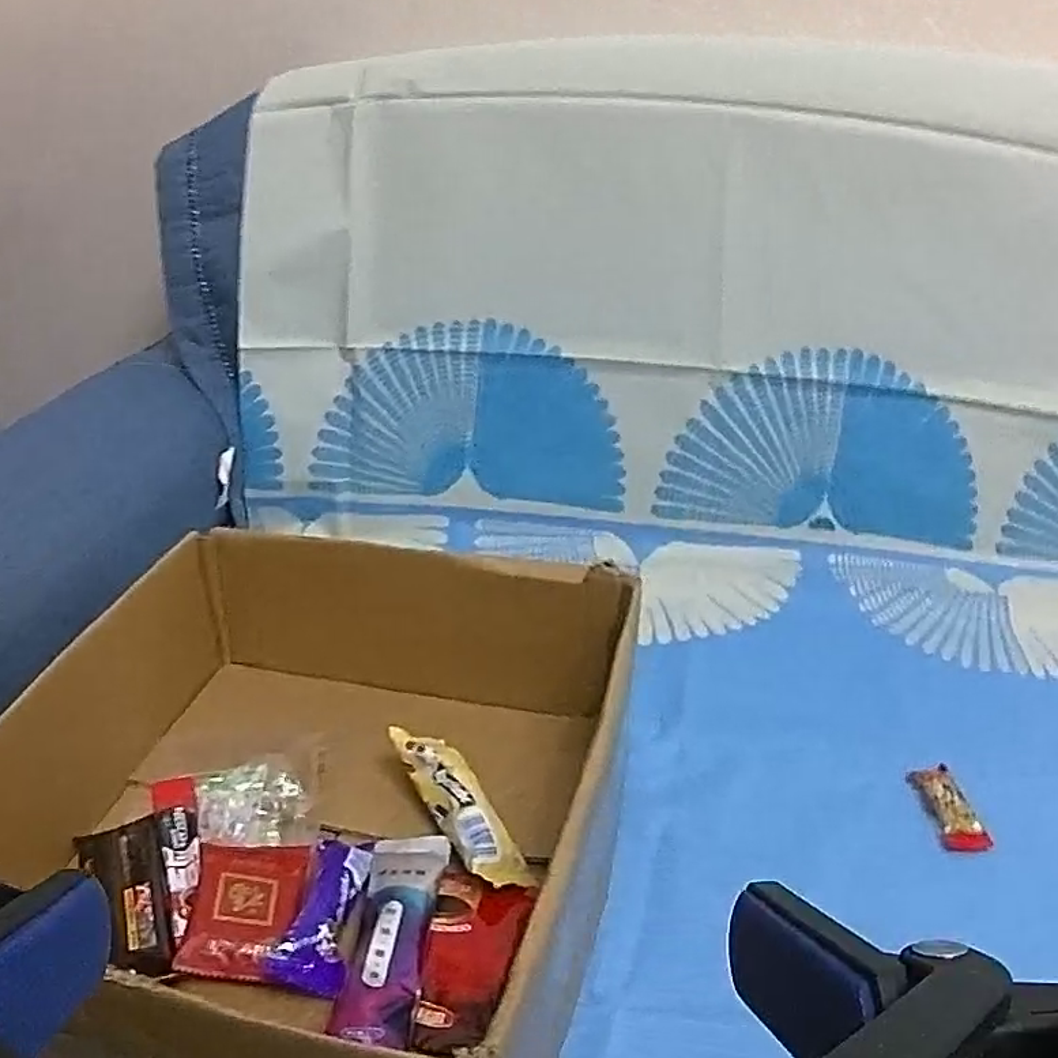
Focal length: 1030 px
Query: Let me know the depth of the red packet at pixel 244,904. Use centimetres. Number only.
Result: 46.2
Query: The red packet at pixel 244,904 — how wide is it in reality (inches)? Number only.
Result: 1.9
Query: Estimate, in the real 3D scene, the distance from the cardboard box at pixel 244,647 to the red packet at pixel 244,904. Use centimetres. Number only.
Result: 24.0
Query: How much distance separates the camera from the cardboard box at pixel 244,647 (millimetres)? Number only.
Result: 667
